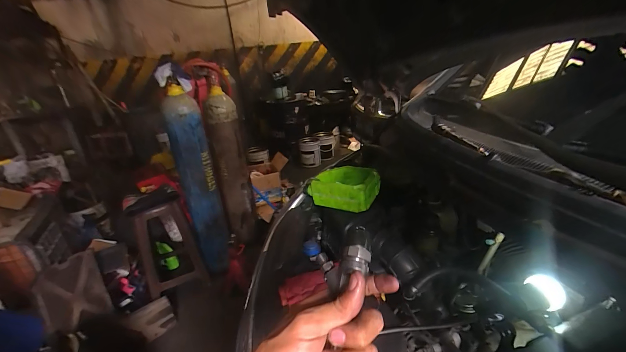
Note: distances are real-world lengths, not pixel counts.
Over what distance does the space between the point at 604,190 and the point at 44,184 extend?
2.951 metres

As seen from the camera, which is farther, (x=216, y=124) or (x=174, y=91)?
(x=216, y=124)

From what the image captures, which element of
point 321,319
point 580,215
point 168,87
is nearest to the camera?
point 321,319

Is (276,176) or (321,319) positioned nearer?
(321,319)

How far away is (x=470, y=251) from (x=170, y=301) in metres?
1.625

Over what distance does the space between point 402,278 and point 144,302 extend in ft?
5.190

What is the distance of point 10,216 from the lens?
159.6 centimetres

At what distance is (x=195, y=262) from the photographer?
1.785 meters

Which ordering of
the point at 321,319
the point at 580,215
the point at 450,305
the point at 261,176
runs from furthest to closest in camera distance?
the point at 261,176 → the point at 450,305 → the point at 580,215 → the point at 321,319

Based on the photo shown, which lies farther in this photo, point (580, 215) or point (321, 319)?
point (580, 215)

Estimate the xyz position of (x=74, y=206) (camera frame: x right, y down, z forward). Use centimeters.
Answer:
(-185.1, 24.0, 216.6)

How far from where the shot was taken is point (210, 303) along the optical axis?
1660mm

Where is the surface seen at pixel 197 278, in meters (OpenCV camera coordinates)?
(-0.717, 0.639, 1.737)

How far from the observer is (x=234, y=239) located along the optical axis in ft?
5.845

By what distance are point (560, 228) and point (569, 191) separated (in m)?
0.059

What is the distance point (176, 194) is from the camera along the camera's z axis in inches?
65.05

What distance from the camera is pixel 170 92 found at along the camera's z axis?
55.10 inches

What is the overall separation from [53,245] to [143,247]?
1.552ft

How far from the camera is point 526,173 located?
0.471 meters

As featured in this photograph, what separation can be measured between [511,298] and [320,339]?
507 millimetres

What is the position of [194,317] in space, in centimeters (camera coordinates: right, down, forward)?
(-68.3, 81.3, 160.3)

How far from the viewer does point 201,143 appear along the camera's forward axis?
1.505 m

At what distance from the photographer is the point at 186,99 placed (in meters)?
1.417
